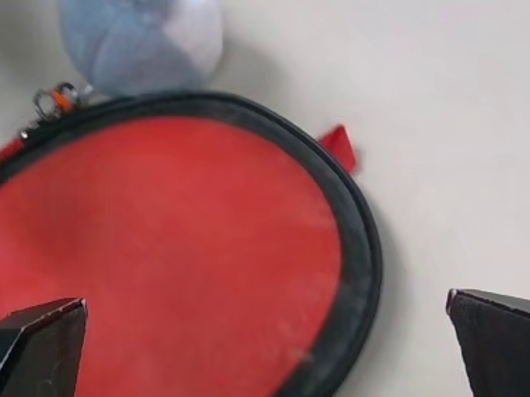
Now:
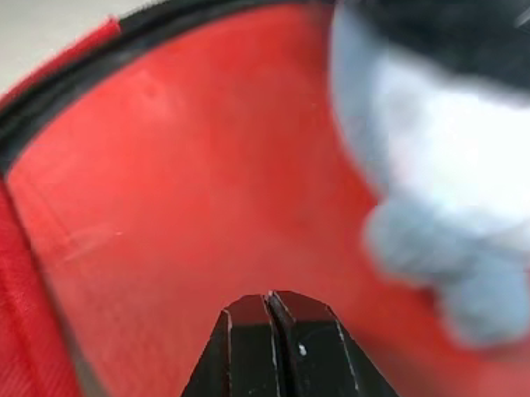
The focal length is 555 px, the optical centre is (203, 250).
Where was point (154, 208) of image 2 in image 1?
[53, 259]
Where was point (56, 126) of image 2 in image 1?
out of view
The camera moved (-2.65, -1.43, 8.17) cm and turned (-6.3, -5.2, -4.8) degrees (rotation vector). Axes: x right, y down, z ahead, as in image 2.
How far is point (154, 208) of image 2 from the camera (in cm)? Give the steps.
In image 1: (53, 259)
Lens distortion: small
Corrected for the turn = (53, 259) rotated by (6.3, 5.2, 4.8) degrees = (108, 188)
Parallax in x = 108 - 154 = -46 px
Pixels from centre = 108 - 203 = -95 px
Depth = (focal length · move right - pixels from centre · move ahead) / parallax = (555 · (-2.65) - (-95) · 8.17) / (-46) = (-1470.75 - (-776.15)) / (-46) = -694.6 / (-46) = 15.1 cm
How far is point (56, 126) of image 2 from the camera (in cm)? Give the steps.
In image 1: out of view, so can't triangulate
Depth ≈ 15.8 cm
